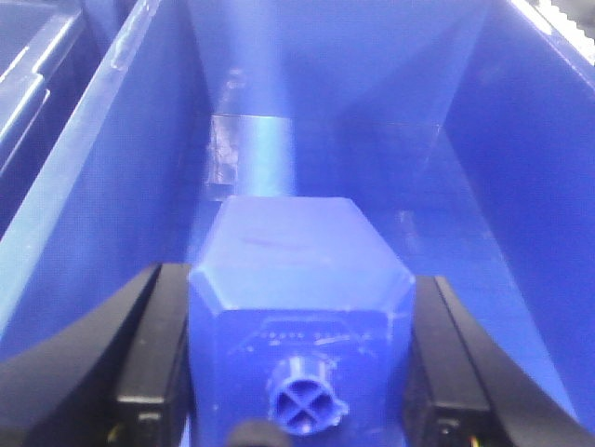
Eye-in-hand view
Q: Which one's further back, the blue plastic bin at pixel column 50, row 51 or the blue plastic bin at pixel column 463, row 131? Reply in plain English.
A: Comparing how far the blue plastic bin at pixel column 50, row 51 and the blue plastic bin at pixel column 463, row 131 are from the camera, the farther is the blue plastic bin at pixel column 463, row 131.
